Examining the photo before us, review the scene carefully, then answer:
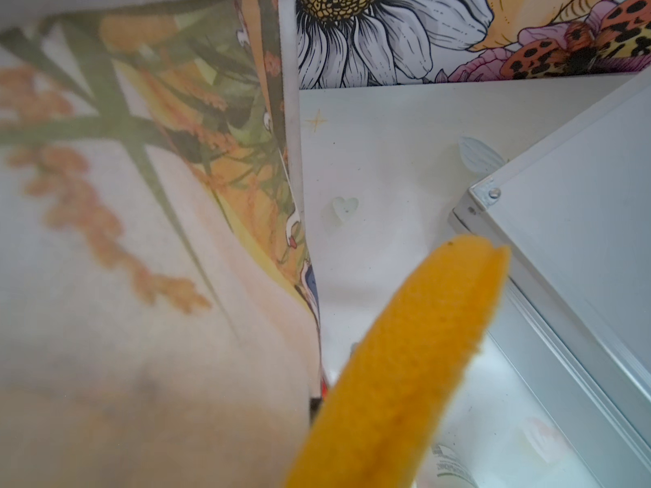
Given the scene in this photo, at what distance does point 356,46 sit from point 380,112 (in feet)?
0.265

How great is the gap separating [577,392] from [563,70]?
35.4cm

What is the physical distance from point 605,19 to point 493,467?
42.9 centimetres

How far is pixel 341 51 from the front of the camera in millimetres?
369

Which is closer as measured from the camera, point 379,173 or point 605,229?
point 605,229

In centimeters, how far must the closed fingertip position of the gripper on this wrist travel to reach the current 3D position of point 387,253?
26.5

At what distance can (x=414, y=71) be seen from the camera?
38.6 cm

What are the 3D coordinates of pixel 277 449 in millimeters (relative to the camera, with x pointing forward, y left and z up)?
(67, 12, -48)

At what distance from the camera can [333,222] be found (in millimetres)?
367

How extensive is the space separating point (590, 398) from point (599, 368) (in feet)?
0.120

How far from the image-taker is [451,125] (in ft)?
1.218

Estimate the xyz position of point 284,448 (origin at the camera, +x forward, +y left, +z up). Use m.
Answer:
(0.072, 0.011, -0.052)

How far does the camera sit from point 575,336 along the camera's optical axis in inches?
6.45

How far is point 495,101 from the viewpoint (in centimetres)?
36.8

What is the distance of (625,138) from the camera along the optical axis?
0.174 m

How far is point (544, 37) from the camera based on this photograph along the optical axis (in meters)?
0.328

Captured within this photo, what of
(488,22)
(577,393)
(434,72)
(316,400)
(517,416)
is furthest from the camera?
(434,72)

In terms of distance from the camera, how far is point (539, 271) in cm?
16.4

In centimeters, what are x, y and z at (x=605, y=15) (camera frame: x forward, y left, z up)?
(30.4, -27.5, 21.1)

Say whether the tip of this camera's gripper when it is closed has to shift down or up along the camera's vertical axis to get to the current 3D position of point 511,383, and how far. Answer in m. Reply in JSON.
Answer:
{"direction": "down", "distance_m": 0.077}

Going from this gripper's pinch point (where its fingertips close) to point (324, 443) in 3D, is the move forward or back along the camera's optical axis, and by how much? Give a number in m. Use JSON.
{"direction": "back", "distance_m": 0.040}

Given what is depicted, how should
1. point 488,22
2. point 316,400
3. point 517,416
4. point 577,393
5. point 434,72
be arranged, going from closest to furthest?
1. point 316,400
2. point 577,393
3. point 517,416
4. point 488,22
5. point 434,72

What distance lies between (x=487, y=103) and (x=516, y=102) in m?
0.031

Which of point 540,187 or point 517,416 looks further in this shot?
point 517,416

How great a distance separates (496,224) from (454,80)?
0.298 metres

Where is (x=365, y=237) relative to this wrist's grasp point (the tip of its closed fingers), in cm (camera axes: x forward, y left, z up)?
(26.0, -5.7, 6.1)

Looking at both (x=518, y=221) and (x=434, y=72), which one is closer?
(x=518, y=221)
